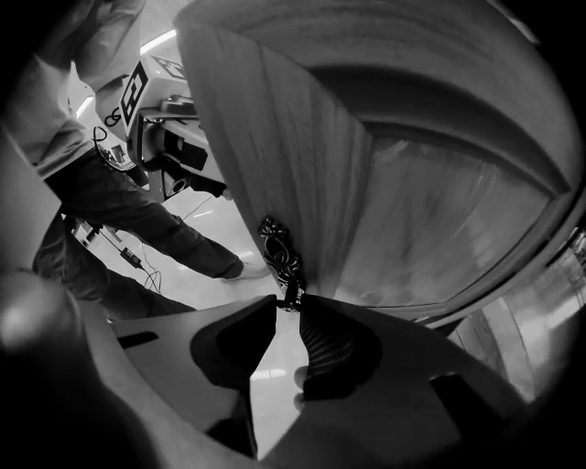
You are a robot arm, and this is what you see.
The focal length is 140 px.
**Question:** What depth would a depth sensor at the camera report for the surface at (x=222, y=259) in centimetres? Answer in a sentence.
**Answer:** In this image, the depth of the surface at (x=222, y=259) is roughly 51.9 cm.

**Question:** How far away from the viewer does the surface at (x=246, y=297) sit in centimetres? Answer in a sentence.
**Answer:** Relative to the camera, the surface at (x=246, y=297) sits at a depth of 59.6 cm.

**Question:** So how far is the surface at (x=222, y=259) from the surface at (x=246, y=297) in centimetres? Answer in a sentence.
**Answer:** The real-world distance between the surface at (x=222, y=259) and the surface at (x=246, y=297) is approximately 22.3 cm.

